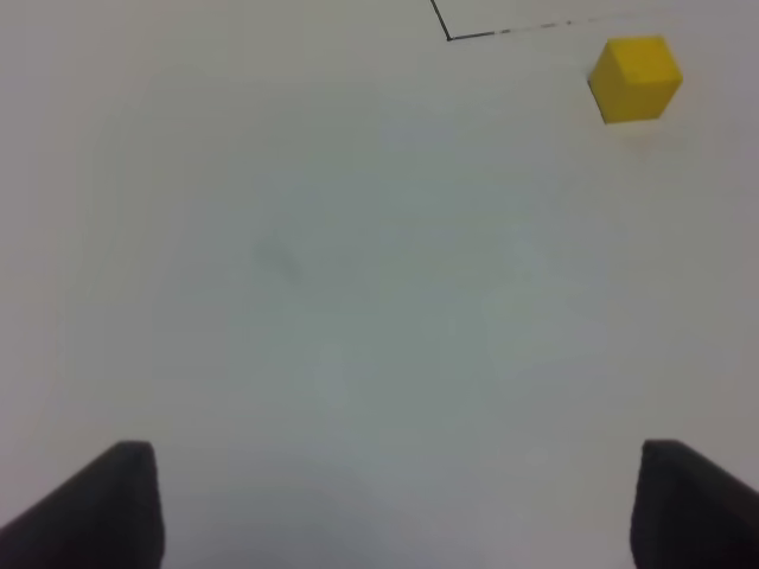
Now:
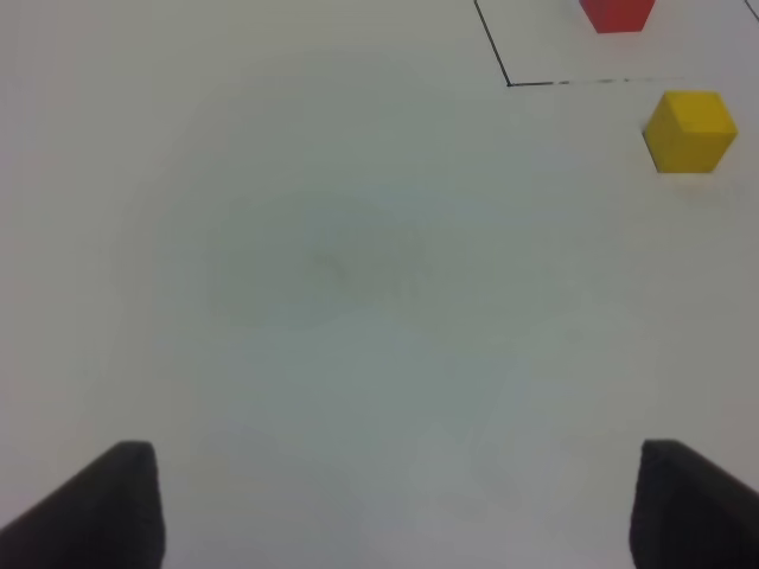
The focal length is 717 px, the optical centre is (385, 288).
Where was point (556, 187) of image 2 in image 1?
[506, 151]
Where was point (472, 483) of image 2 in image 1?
[444, 474]
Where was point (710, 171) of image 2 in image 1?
[658, 116]
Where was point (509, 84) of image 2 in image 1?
[449, 38]
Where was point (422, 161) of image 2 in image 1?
[368, 136]
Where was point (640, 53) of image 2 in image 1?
out of view
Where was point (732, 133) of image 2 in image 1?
[677, 79]
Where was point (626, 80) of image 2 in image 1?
[569, 22]
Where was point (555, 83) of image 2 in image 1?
[497, 33]
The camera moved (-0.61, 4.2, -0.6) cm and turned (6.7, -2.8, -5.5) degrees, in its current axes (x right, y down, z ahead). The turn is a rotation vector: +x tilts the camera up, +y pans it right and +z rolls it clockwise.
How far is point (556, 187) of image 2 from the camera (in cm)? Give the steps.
In image 1: (506, 151)
Lens distortion: small
Corrected for the turn = (506, 151) rotated by (-6.7, 2.8, 5.5) degrees = (549, 249)
Disparity in y = 249 - 187 = 62 px
Pixels from centre = 249 - 288 = -39 px
Depth = (focal length * move down - pixels from centre * move ahead) / disparity = (717 * 4.2 - (-39) * (-0.6)) / 62 = (3011.4 - 23.4) / 62 = 2988 / 62 = 48.2 cm
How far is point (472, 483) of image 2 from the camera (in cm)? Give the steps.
In image 1: (444, 474)
Lens distortion: small
Corrected for the turn = (444, 474) rotated by (-6.7, 2.8, 5.5) degrees = (459, 575)
Disparity in y = 575 - 483 = 92 px
Pixels from centre = 575 - 288 = 287 px
Depth = (focal length * move down - pixels from centre * move ahead) / disparity = (717 * 4.2 - 287 * (-0.6)) / 92 = (3011.4 - (-172.2)) / 92 = 3183.6 / 92 = 34.6 cm
